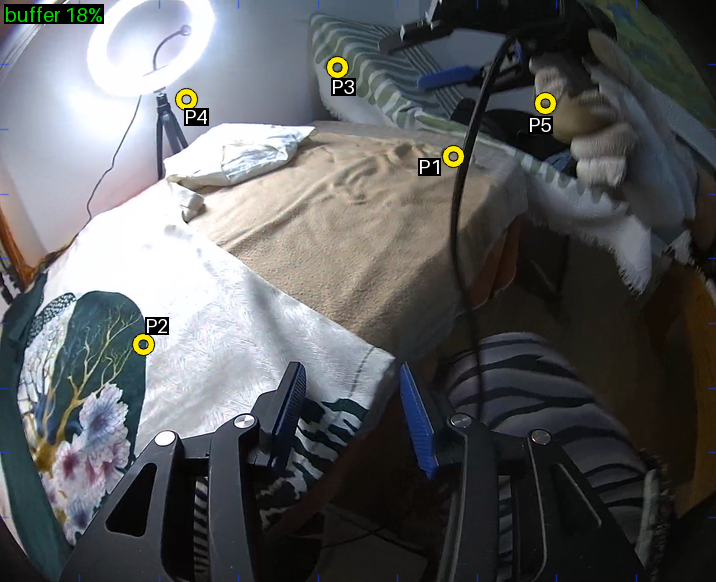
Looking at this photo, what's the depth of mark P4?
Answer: 431 millimetres.
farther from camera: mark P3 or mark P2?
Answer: Mark P3.
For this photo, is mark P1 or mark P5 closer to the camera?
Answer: Mark P5.
